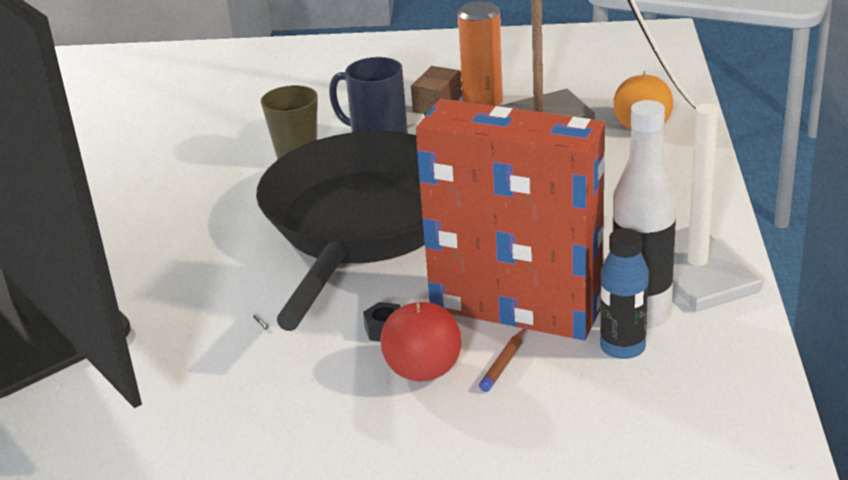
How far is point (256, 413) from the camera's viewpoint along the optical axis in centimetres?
122.1

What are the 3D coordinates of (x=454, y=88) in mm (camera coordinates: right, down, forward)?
(40, -198, 1696)

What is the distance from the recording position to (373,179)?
5.099ft

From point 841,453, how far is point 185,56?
1.118 m

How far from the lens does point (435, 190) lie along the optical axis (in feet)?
4.100

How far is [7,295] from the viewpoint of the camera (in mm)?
1392

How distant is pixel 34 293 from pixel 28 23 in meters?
0.380

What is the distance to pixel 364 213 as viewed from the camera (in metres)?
1.492

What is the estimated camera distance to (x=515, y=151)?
118.9cm

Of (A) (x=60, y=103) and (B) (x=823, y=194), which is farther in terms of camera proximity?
(B) (x=823, y=194)

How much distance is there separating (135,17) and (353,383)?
197.8 centimetres

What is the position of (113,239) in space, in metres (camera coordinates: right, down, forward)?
(-0.356, -0.001, 1.489)

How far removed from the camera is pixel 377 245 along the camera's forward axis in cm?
138.4

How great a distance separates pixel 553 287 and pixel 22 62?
538 millimetres

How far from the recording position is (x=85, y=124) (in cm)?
172.9

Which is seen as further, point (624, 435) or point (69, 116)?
point (624, 435)

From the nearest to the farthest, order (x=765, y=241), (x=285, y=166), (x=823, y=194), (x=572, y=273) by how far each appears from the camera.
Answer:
(x=572, y=273), (x=285, y=166), (x=823, y=194), (x=765, y=241)
